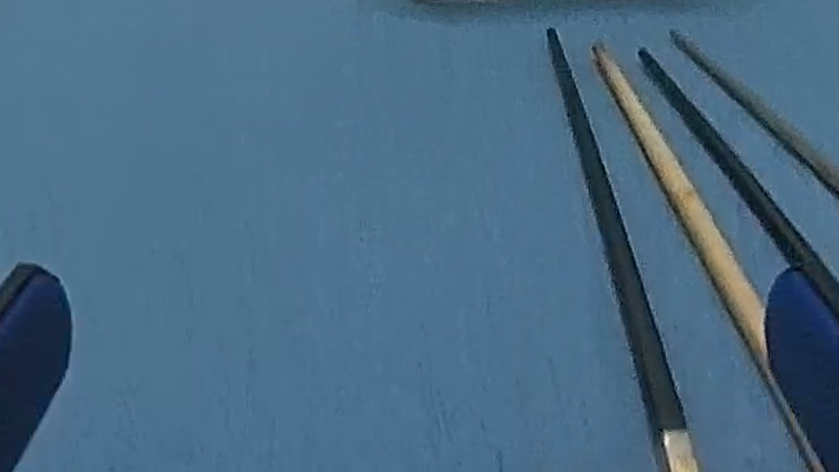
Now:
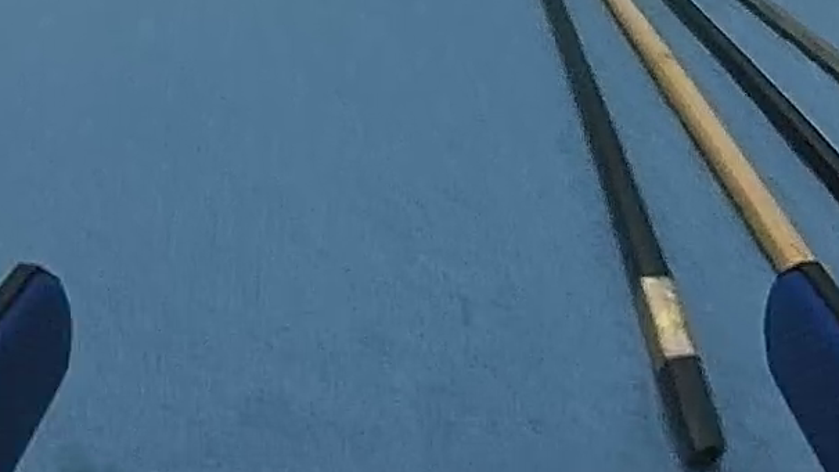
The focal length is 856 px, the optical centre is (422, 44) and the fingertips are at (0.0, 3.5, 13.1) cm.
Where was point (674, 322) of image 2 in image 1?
out of view
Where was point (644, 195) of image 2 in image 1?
[666, 344]
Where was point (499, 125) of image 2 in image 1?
[531, 265]
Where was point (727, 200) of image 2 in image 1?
[743, 345]
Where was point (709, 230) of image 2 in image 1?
[726, 379]
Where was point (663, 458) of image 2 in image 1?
out of view
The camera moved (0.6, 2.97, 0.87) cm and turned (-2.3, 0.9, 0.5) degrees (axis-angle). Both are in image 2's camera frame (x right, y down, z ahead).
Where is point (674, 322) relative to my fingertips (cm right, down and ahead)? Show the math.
Same point in image 1: out of view, so can't triangulate
Depth ≈ 14.7 cm
Right of the camera ≈ 4.6 cm
Down from the camera ≈ 5.1 cm
Offset = (right, down, depth) − fingertips = (4.6, 5.1, 14.7) − (0.0, 3.5, 13.1) = (4.6, 1.6, 1.6) cm
Between the fingers? no
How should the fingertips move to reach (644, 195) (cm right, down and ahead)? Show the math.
Same point in image 1: (666, 344)
Lens distortion: too large to triangulate
Depth ≈ 18.8 cm
Right of the camera ≈ 5.0 cm
Down from the camera ≈ 3.5 cm
Offset = (right, down, depth) − fingertips = (5.0, 3.5, 18.8) − (0.0, 3.5, 13.1) = (5.0, 0.0, 5.7) cm
Between the fingers? no
